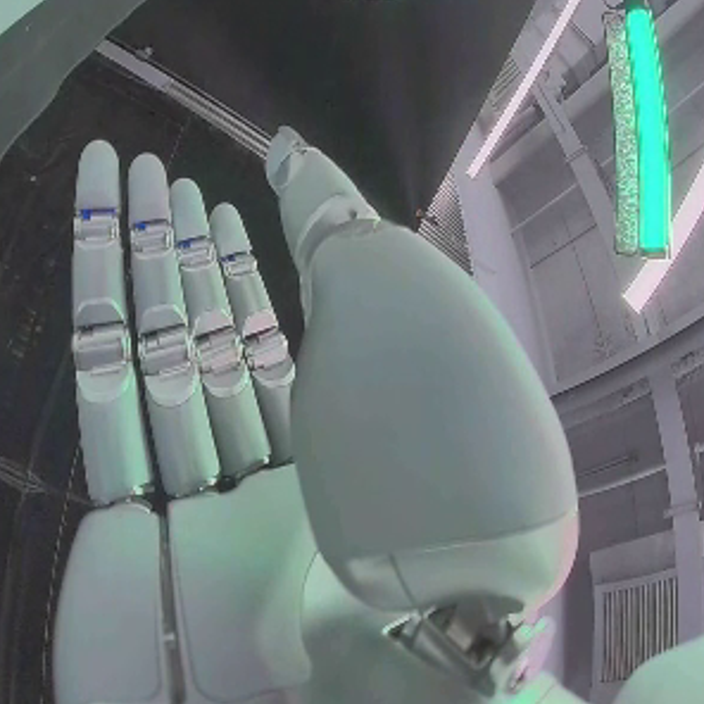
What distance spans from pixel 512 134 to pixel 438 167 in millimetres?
2138

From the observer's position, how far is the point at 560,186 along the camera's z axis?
2.289m

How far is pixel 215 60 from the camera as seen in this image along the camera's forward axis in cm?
70.3

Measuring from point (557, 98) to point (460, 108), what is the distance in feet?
7.125

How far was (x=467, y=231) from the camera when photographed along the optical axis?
196.4 cm

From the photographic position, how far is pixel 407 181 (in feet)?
3.789

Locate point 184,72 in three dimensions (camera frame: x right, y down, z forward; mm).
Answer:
(-494, -635, 700)

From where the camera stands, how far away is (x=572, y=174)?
7.165 ft

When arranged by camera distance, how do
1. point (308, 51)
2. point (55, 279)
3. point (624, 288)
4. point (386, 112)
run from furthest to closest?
1. point (624, 288)
2. point (386, 112)
3. point (308, 51)
4. point (55, 279)

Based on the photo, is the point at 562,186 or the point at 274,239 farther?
the point at 562,186

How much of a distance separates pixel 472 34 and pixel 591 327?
2080 mm

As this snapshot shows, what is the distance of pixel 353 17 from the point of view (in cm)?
69.0

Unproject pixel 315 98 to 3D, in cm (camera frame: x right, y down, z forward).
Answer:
(-11.1, -62.4, 85.6)

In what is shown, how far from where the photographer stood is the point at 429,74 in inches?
33.53

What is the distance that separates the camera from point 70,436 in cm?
52.0

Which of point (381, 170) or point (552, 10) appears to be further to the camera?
point (552, 10)

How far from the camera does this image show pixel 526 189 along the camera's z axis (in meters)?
2.569

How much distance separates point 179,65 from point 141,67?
0.380ft

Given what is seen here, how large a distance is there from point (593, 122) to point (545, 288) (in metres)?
1.309

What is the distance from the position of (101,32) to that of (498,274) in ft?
7.688

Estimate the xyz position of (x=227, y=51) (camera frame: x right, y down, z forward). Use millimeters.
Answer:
(-356, -670, 691)

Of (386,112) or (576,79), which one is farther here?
(576,79)

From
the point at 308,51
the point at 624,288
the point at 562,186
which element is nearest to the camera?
the point at 308,51
